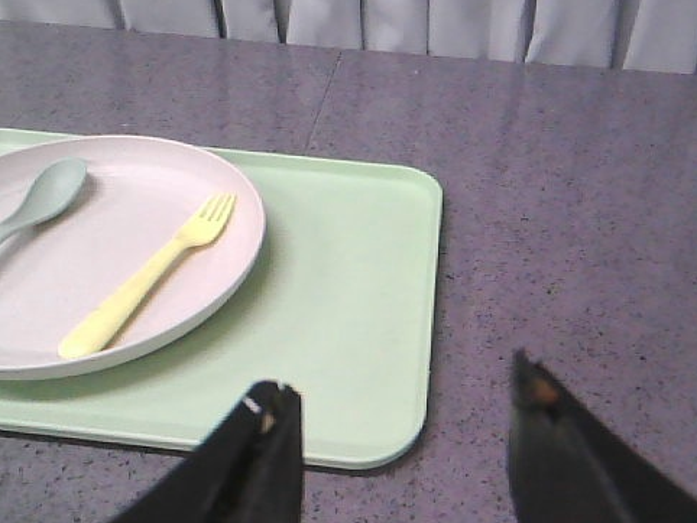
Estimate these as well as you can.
> Who's farther from the camera here, the surface at (x=540, y=6) or the surface at (x=253, y=369)?
The surface at (x=540, y=6)
> Who's farther from the camera here, the surface at (x=356, y=133) or the surface at (x=203, y=237)?
The surface at (x=356, y=133)
> Depth of the surface at (x=119, y=281) from the viewer, in cm? No need to be exact.
45cm
> distance camera the surface at (x=383, y=252)
I need it in cm. No need to be exact.
47cm
> Work out how far the surface at (x=347, y=296) is from the camera's viewpoint. I need it in cm. No need to be exact.
44cm
> I'm wondering how far the surface at (x=383, y=252) is from the surface at (x=253, y=369). I need it in cm. No need to be exact.
13cm
> Please estimate how far the surface at (x=540, y=6) lies from the surface at (x=347, y=296). I need it in cm. No need to be exact.
40cm
